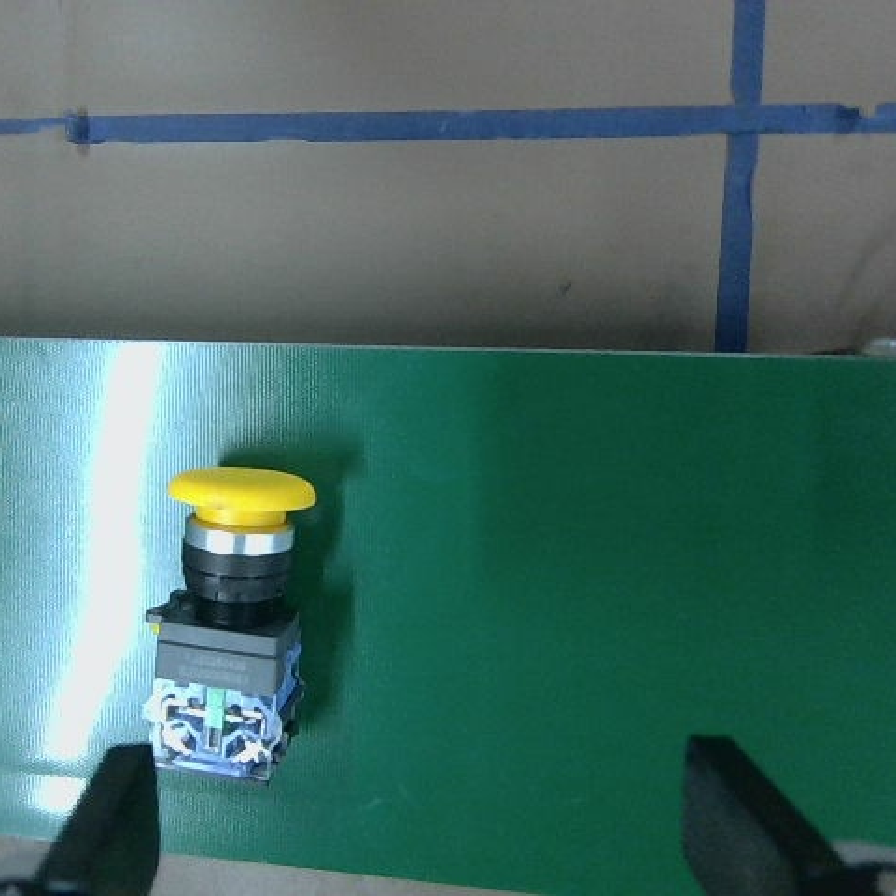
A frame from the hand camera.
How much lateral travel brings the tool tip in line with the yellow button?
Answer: Estimate: 44 millimeters left.
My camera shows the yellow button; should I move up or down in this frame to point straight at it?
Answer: Head up to aim at the yellow button.
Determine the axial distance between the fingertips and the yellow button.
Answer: 68 millimeters from the fingertips.
